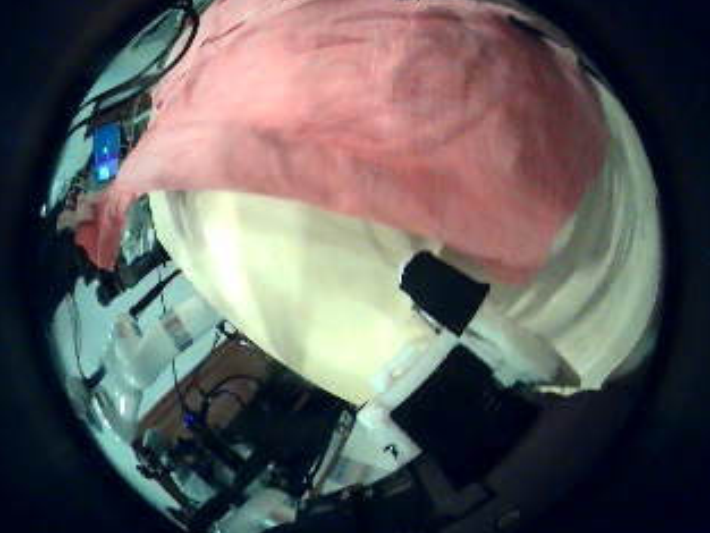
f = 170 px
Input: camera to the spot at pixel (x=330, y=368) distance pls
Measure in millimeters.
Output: Roughly 182 mm from the viewpoint.
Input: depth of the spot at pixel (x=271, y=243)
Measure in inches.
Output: It's roughly 4.9 in from the lens.
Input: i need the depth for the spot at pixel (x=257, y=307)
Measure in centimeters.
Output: Approximately 18.4 cm.
